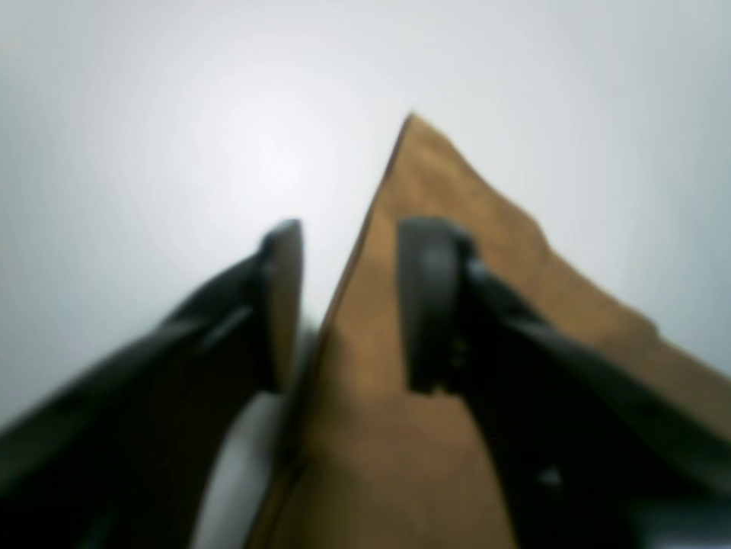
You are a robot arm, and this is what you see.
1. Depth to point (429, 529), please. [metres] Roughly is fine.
0.17
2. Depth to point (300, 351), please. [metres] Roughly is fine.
0.16
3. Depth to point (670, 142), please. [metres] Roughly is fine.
0.27
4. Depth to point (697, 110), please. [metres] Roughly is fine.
0.29
